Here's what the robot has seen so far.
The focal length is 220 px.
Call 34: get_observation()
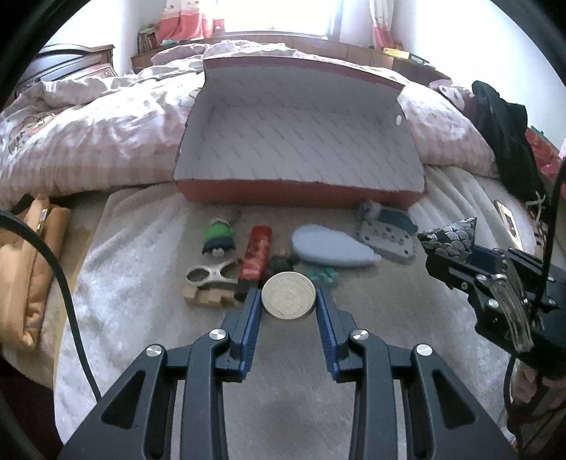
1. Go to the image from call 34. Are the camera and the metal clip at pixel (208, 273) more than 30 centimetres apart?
no
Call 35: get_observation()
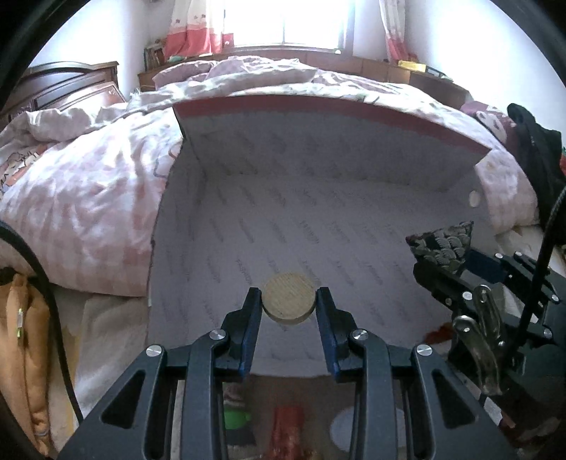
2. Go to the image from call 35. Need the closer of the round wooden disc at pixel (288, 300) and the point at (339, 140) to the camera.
the round wooden disc at pixel (288, 300)
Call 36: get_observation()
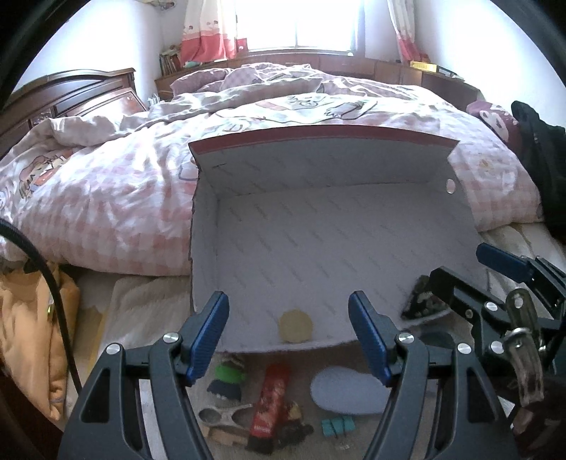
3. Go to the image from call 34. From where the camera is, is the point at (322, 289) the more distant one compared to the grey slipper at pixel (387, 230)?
no
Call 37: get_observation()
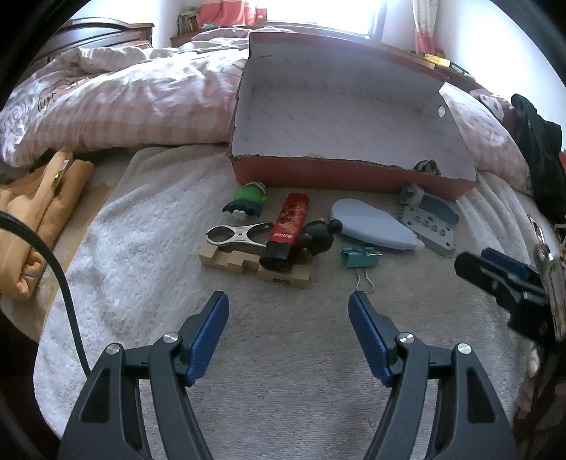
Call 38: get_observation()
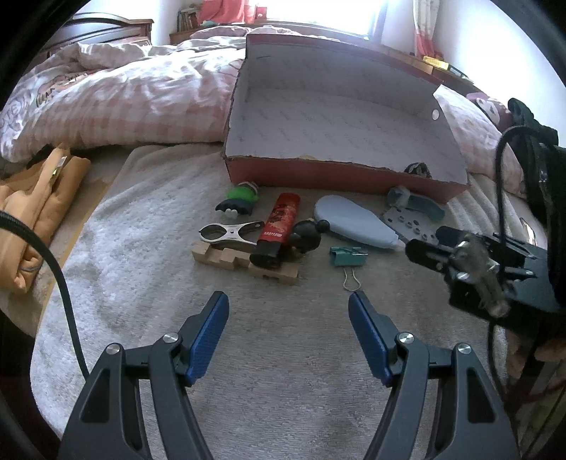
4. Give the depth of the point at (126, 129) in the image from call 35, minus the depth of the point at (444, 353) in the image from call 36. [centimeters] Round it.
19 centimetres
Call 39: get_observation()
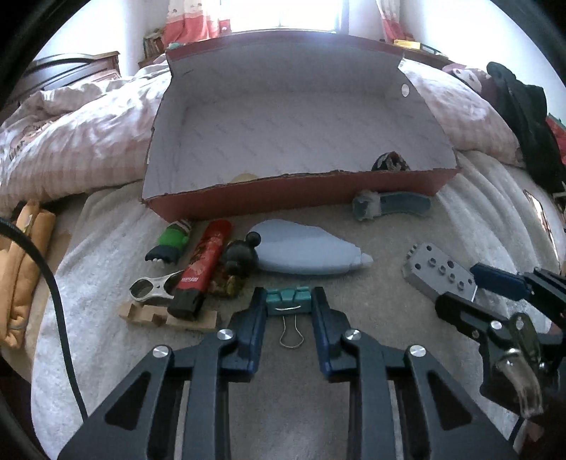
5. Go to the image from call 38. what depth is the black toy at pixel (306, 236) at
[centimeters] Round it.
roughly 14 centimetres
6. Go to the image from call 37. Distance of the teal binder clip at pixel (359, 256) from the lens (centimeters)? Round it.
roughly 15 centimetres
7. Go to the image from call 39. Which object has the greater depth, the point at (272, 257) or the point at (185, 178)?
the point at (185, 178)
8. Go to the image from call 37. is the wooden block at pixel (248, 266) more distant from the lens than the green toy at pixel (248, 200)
no
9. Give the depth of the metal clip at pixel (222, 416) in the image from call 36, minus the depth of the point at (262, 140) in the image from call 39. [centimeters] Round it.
-8 centimetres
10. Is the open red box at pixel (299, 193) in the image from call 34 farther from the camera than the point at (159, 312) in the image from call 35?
yes
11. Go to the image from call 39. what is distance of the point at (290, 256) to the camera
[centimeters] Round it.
roughly 13 centimetres
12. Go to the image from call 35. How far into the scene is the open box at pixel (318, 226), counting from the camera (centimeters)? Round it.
roughly 18 centimetres
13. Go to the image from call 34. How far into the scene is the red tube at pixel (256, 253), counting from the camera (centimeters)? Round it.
roughly 18 centimetres
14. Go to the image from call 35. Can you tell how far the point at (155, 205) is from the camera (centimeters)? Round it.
roughly 17 centimetres
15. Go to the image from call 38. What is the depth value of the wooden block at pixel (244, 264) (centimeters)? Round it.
roughly 15 centimetres
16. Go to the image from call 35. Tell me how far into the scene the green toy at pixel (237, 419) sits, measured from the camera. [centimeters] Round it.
roughly 10 centimetres
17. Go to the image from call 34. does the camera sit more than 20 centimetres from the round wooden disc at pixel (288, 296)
no
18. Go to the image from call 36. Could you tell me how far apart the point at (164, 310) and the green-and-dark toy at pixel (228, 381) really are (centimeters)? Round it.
roughly 12 centimetres
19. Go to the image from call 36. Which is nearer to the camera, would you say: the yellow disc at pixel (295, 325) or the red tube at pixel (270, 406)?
the red tube
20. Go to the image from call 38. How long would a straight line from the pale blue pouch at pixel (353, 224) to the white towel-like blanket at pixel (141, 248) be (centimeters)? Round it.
roughly 18 centimetres
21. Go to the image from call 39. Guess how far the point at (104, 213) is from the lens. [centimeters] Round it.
roughly 19 centimetres
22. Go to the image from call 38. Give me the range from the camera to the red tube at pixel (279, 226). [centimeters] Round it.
roughly 15 centimetres
